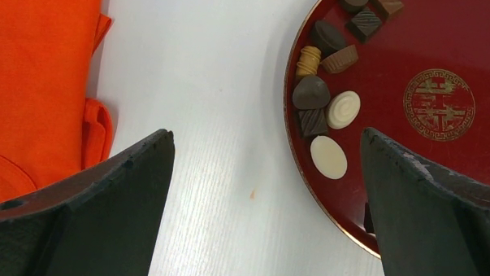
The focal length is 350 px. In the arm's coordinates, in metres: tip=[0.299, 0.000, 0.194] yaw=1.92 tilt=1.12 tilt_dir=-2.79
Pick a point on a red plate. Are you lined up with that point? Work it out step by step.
Red plate: pixel (486, 41)
Spot straight below the gripper: (268, 157)
Error right in the image ≈ 0.220 m
Error up in the image ≈ 0.113 m
Image right, in the arm's axes = (cos(yaw), sin(yaw)) = (cos(1.92), sin(1.92)) = (-0.342, 0.940)
Image up, in the arm's axes = (-sin(yaw), cos(yaw)) = (-0.940, -0.342)
Move = error right × image right + error up × image up = 0.220 × (-0.342, 0.940) + 0.113 × (-0.940, -0.342) = (-0.181, 0.168) m
Target = tip + move = (0.299, 0.000) + (-0.181, 0.168) = (0.118, 0.168) m
Distance to move = √((-0.181)² + 0.168²) = 0.247 m
Lined up (within 0.02 m)? 0.247 ≥ 0.02, so no
